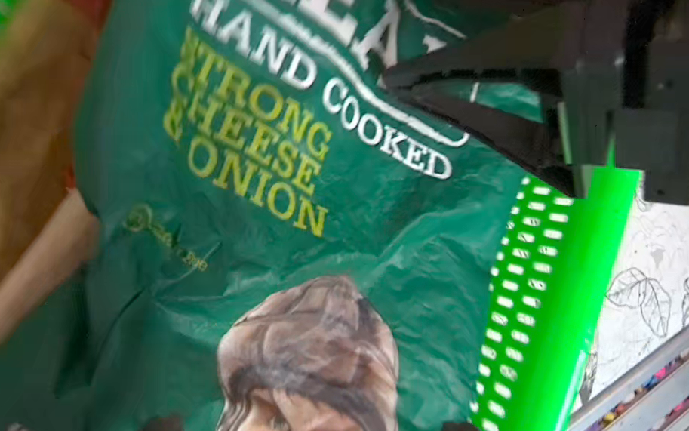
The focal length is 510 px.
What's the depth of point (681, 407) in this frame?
About 0.396 m from the camera.
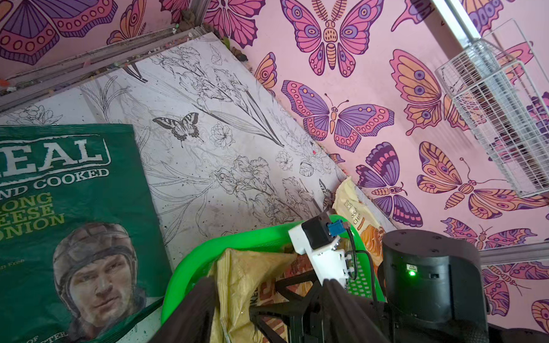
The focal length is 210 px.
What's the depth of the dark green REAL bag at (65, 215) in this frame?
About 0.230 m from the camera.
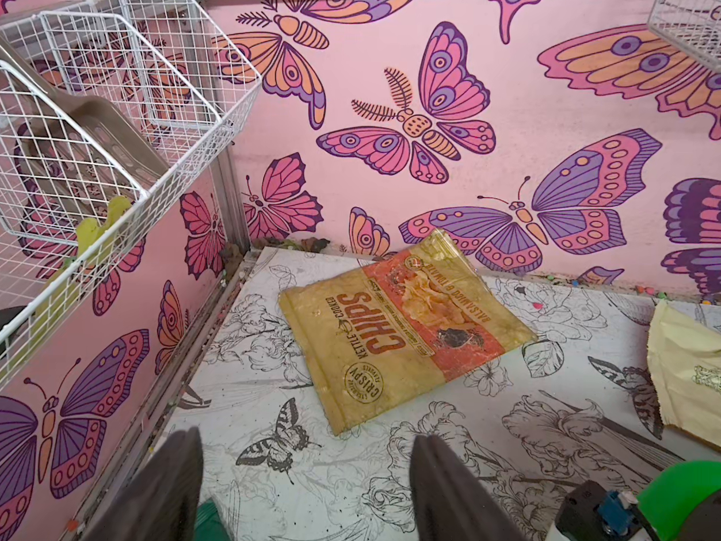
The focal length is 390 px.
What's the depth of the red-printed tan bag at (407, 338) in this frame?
About 0.529 m from the camera.
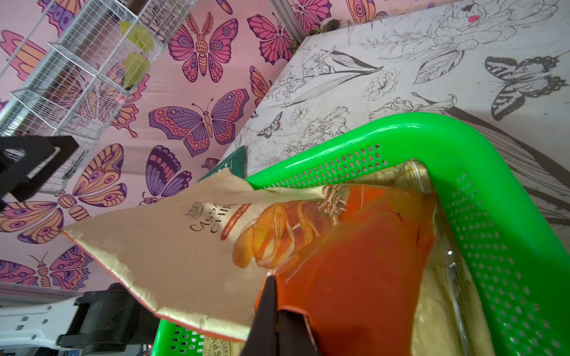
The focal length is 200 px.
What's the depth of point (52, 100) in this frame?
About 0.420 m from the camera.
